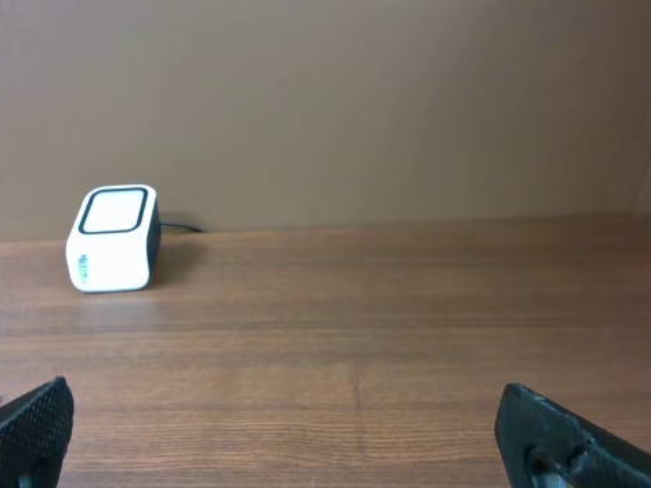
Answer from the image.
is the spot at pixel (139, 208) behind the spot at pixel (149, 404) depth-wise
(Y/N) Y
Could you estimate how much farther the spot at pixel (311, 205) is from the camera than the spot at pixel (347, 25)? 9.8 centimeters
Depth reading at the spot at pixel (244, 144)? 58.5 centimeters
Work out which of the spot at pixel (61, 87) and the spot at pixel (206, 378) is closer to the camera. the spot at pixel (206, 378)
Estimate how far the spot at pixel (347, 25) lies from the spot at pixel (244, 144) in the physical scene. 19.6 centimeters
